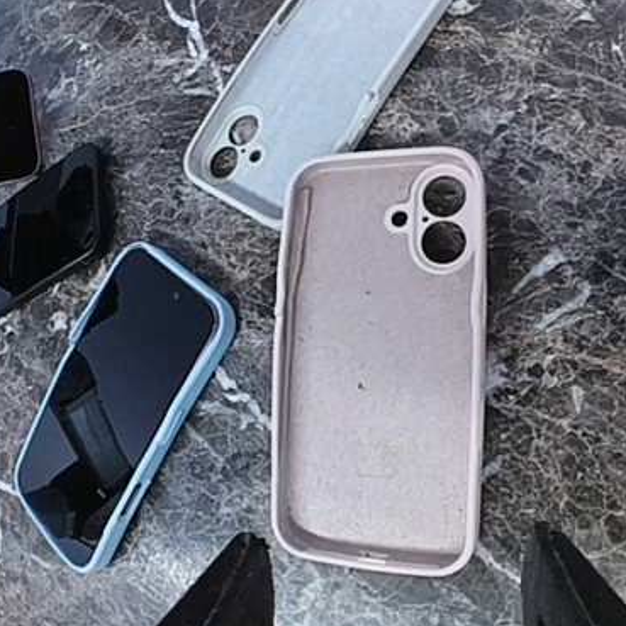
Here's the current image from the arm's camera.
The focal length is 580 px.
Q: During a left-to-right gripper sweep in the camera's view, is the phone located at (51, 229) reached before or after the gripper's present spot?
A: Before
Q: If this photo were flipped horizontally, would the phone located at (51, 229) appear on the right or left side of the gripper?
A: Right
